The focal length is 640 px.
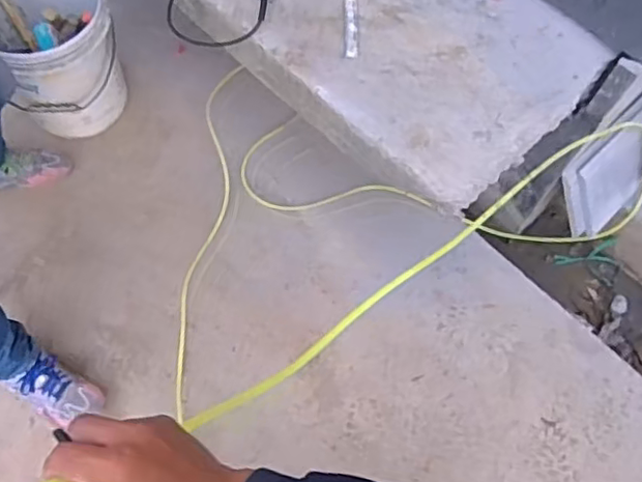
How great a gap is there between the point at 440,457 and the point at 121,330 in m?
0.773

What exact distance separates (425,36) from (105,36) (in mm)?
771

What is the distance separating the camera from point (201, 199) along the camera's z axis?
159.7 centimetres

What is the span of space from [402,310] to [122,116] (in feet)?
3.036

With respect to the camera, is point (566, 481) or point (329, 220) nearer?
point (566, 481)

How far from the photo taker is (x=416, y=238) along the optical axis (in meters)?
1.596

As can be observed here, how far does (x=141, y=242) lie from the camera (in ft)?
5.109

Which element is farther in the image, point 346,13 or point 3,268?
point 3,268

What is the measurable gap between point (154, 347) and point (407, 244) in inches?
25.81

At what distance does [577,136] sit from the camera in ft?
4.228

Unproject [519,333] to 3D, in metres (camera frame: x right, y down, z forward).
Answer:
(0.475, 0.219, 1.536)

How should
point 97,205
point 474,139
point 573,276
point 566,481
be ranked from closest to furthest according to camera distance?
point 474,139 < point 566,481 < point 97,205 < point 573,276

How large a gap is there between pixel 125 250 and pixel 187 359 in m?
0.311

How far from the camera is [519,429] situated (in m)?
1.430

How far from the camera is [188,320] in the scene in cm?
148.6

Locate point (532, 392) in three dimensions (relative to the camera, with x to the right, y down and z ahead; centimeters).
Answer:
(48.4, 34.3, 147.2)

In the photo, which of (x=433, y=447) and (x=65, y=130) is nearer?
(x=433, y=447)

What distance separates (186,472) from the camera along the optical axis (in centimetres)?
43.3

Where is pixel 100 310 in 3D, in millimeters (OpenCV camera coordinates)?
(-515, 161, 1499)

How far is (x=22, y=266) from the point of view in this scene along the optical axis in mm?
1523

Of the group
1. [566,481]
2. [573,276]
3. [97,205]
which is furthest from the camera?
[573,276]

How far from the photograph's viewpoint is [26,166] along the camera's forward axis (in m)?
1.568
